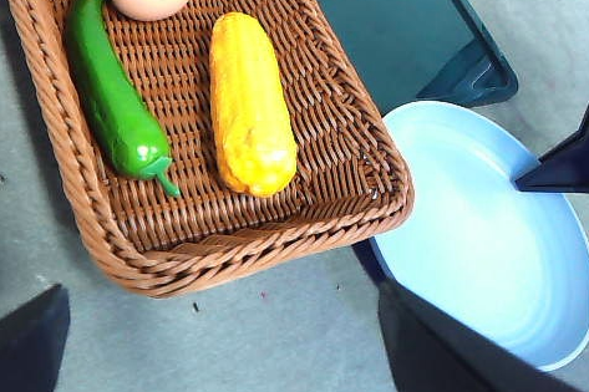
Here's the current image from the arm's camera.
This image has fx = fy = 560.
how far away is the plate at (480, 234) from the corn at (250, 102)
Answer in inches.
Around 8.8 inches, point to point.
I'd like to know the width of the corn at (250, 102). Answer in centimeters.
4.4 centimeters wide.
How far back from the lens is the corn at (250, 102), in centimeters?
Roughly 32.3 centimeters from the viewpoint.
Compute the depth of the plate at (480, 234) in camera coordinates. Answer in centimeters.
Roughly 42.7 centimeters from the viewpoint.
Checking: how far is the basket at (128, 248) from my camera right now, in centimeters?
Looks like 24.4 centimeters.
